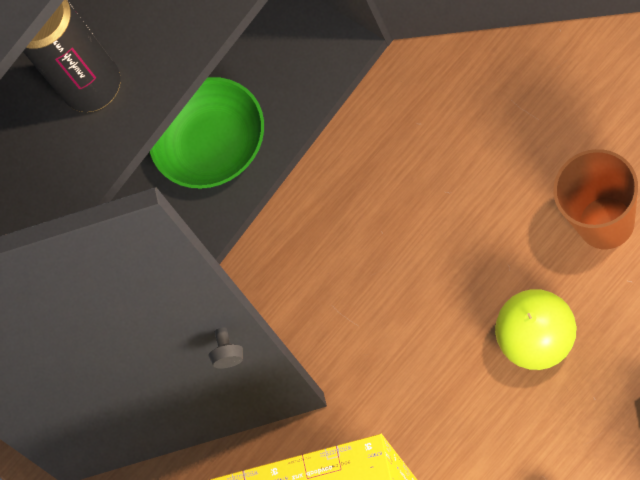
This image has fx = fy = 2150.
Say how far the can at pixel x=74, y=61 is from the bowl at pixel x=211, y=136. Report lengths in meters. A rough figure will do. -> Around 0.3 meters.
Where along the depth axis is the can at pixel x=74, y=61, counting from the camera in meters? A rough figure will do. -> Close to 1.7 meters.
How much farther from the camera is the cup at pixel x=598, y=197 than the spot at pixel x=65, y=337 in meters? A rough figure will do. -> Something like 0.3 meters.
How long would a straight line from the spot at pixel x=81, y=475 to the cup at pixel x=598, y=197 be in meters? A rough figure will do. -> I'd say 0.5 meters.
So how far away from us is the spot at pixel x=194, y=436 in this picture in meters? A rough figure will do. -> Its depth is about 1.9 meters.
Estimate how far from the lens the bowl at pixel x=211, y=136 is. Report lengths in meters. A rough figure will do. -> That's 2.0 meters.
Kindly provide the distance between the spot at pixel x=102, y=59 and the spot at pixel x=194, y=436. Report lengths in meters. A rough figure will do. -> Roughly 0.4 meters in a straight line.
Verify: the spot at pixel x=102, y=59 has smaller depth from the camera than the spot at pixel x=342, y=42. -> yes
